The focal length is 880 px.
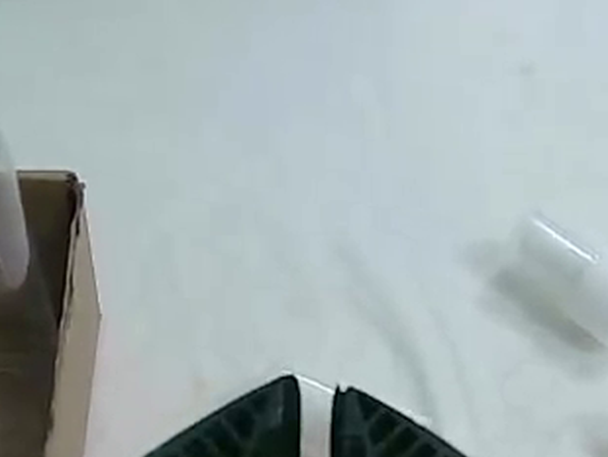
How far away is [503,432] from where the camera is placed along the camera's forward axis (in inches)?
8.95

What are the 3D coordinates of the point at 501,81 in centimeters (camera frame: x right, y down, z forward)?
(7.6, -5.7, 34.2)

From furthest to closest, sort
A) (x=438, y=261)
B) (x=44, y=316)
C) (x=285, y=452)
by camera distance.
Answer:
(x=438, y=261) > (x=44, y=316) > (x=285, y=452)

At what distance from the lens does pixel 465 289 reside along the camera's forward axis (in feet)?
0.865

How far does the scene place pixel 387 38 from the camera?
1.180 ft

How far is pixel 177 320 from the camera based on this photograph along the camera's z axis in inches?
9.91

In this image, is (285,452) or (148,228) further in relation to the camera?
(148,228)

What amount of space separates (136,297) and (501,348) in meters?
0.106

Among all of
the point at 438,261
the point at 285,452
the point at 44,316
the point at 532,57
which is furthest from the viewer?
the point at 532,57

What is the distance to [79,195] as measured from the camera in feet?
0.693

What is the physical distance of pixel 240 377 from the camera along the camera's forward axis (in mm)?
238

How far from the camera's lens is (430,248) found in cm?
27.6

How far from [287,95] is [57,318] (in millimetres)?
140

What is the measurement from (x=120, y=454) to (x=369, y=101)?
16.6 cm

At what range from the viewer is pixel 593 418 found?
0.231m

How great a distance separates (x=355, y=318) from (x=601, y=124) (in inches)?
5.31

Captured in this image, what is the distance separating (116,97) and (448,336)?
15.3 centimetres

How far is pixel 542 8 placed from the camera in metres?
0.380

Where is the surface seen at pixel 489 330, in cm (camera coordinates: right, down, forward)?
(5.4, 3.0, 25.2)

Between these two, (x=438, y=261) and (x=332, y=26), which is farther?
(x=332, y=26)

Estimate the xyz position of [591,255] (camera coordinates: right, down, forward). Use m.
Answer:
(0.081, 0.008, 0.245)

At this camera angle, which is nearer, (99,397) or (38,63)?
(99,397)

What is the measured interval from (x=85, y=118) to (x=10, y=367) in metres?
0.135
